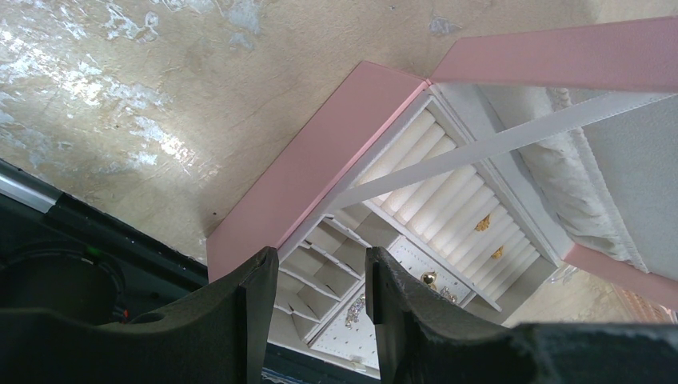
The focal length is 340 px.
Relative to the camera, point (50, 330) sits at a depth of 3.5 centimeters.
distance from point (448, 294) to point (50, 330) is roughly 26.6 centimeters
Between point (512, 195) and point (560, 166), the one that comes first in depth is point (560, 166).
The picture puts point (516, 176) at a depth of 22.5 centimeters.
